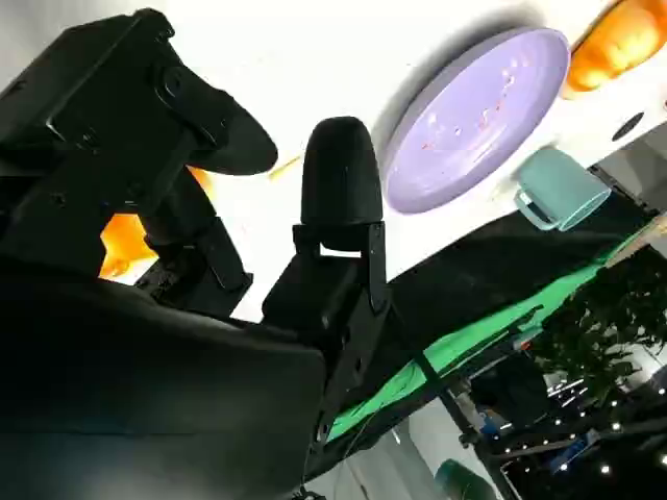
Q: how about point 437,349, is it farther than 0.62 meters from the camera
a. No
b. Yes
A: b
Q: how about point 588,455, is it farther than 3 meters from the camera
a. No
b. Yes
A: b
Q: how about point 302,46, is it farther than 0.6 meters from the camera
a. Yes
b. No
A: b
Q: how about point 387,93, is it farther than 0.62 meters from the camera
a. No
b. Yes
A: a
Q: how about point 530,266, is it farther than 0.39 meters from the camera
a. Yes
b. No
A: a
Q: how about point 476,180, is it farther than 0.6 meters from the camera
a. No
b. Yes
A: a
